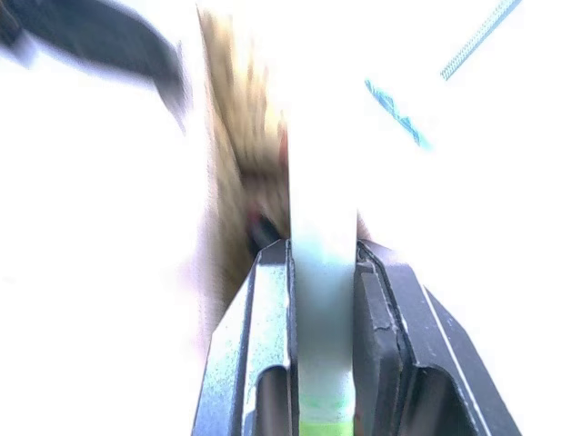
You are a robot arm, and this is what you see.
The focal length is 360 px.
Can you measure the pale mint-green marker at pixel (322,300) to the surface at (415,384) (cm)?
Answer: 2.8 cm
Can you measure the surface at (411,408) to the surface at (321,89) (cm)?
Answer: 6.4 cm
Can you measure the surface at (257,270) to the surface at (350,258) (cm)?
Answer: 2.1 cm
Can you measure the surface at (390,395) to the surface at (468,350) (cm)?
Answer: 1.5 cm
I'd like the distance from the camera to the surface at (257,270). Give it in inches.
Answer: 3.0 in
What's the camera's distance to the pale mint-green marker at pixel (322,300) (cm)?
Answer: 8.3 cm
